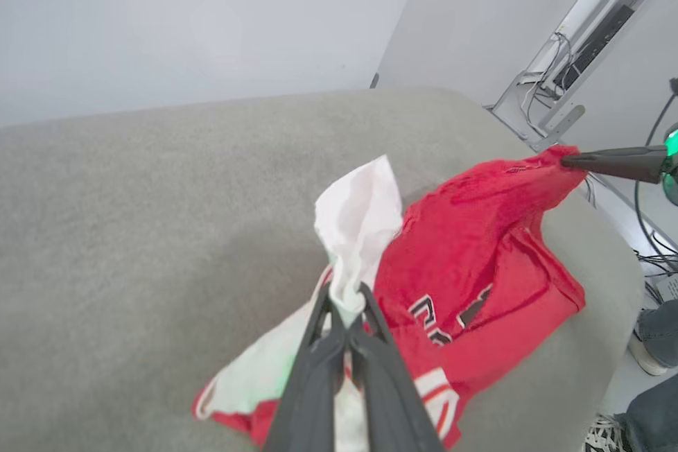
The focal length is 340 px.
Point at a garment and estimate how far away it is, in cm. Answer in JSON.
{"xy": [476, 292], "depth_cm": 32.9}
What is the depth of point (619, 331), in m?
0.395
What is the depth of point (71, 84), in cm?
40.0
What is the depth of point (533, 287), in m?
0.365
